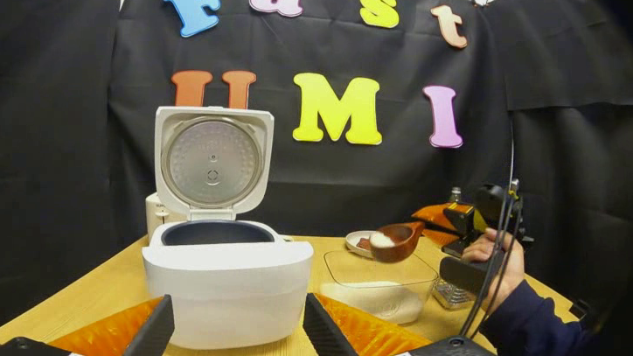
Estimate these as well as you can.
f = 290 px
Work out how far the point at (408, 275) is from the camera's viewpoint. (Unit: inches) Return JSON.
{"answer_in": 24.5}
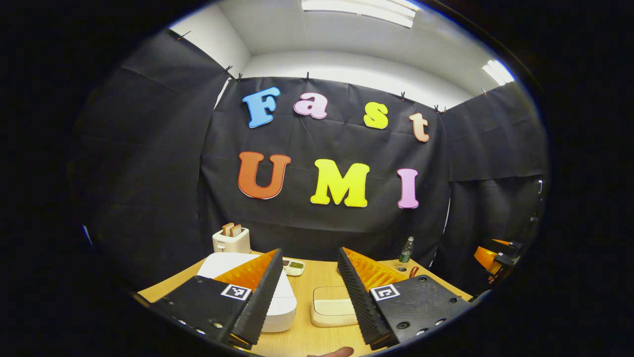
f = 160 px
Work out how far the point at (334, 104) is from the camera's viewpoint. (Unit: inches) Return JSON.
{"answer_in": 35.6}
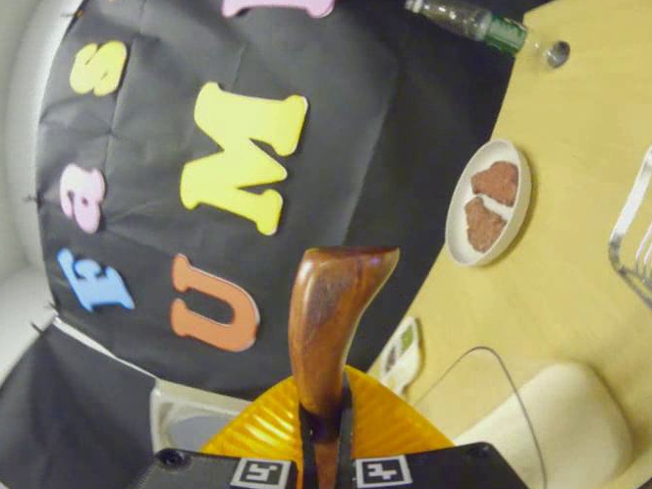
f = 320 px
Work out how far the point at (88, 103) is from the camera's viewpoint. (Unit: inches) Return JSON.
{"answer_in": 26.9}
